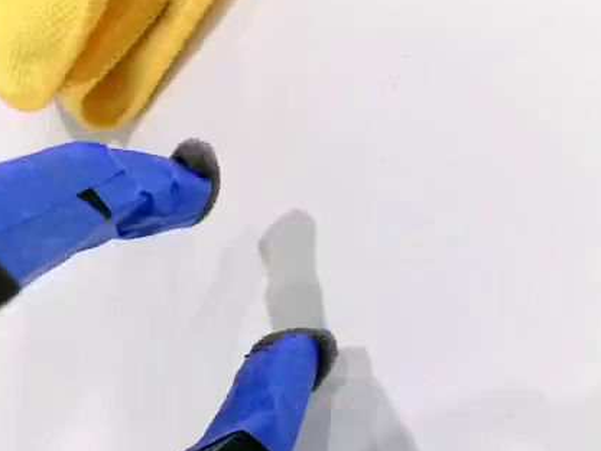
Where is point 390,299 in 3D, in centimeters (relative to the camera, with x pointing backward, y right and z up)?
(-15.3, 2.1, -1.8)

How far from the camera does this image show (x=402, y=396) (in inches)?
5.83

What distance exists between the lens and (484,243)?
0.453 feet

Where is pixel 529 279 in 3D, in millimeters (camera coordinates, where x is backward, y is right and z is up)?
(-130, 47, -11)

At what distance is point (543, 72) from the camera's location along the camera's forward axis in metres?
0.134

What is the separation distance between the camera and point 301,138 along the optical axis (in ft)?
0.573

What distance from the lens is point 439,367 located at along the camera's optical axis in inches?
5.61

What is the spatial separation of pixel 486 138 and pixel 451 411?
2.38 inches

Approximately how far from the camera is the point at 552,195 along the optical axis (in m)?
0.130

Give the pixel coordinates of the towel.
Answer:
(81,12)

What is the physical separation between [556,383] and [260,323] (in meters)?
0.081

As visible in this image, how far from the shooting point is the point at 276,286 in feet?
0.573

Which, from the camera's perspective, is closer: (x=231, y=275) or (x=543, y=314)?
(x=543, y=314)

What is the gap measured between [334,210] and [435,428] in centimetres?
5.9

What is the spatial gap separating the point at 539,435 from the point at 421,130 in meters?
0.072

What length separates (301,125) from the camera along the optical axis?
0.574 ft

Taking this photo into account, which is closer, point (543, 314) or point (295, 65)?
point (543, 314)
